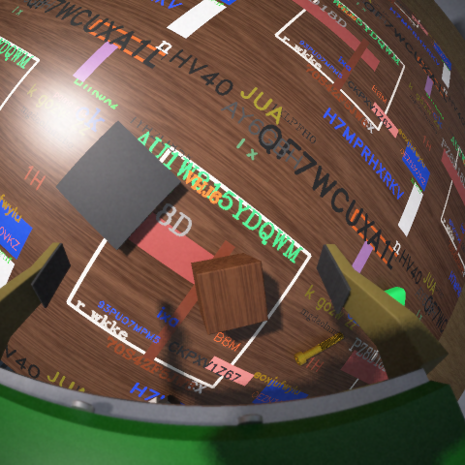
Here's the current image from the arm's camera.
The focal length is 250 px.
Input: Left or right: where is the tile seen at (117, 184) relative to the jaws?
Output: The tile seen at (117, 184)? left.
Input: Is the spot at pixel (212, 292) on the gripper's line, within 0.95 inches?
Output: no
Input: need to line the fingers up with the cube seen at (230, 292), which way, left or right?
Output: Right, judging by the image.
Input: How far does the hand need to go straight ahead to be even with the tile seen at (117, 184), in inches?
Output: The tile seen at (117, 184): 2.9 inches.
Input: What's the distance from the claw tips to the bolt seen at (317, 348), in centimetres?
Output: The fingertips are 17.0 centimetres from the bolt seen at (317, 348).
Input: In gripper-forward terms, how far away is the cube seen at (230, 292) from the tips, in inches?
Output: That'd be 1.0 inches.
